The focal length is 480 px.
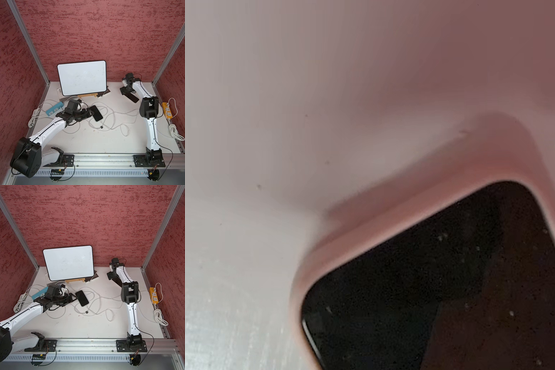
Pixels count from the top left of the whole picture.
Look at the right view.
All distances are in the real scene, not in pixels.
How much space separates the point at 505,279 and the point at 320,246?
0.176 ft

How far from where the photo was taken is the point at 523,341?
0.148 metres

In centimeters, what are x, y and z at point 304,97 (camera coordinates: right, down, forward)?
(-1.8, -2.3, 13.2)

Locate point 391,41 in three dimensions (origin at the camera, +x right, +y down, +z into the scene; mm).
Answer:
(6, -38, 131)

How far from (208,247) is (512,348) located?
9.1 cm

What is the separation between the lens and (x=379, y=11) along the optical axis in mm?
129

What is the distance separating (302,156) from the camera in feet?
0.447

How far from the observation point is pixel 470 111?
0.455ft

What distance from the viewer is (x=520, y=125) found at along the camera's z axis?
0.464 ft

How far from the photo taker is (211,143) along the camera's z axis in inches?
5.22

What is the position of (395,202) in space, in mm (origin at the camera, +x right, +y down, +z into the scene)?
(8, 4, 142)

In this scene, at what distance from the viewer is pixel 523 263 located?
142 mm

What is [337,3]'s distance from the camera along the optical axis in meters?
0.127

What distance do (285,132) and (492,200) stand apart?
6.0 centimetres

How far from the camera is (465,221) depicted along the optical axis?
136 mm
